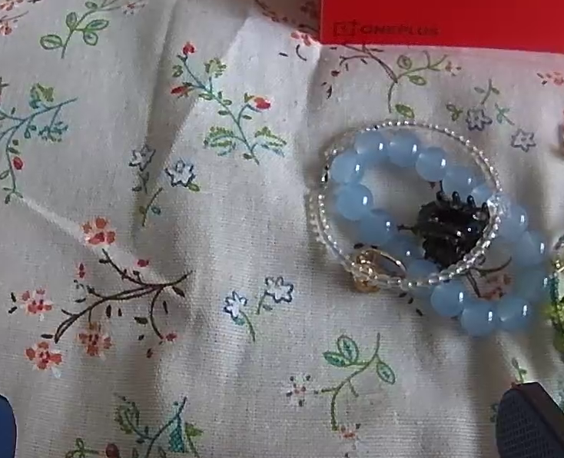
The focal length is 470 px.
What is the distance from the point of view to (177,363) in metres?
0.160

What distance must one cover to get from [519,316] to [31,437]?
0.511ft

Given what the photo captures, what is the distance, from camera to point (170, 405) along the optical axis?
6.09 inches

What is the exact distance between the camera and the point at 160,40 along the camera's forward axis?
8.05 inches

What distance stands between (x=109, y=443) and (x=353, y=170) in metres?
0.117

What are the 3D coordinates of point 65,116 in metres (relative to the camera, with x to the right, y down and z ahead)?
(-0.080, -0.042, 0.195)

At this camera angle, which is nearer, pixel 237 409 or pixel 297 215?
pixel 237 409

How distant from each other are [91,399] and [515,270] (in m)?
0.139

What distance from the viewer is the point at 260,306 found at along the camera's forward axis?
0.170 meters

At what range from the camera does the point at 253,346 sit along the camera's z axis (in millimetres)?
164

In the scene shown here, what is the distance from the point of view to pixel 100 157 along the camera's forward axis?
0.188 m

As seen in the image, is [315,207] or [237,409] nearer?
[237,409]

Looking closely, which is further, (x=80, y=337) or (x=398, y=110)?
(x=398, y=110)

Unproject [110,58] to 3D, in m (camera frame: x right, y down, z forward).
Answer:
(-0.066, -0.066, 0.204)

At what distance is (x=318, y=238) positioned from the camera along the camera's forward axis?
17.9 centimetres

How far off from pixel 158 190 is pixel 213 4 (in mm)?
85

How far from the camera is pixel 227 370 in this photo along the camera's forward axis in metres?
0.160
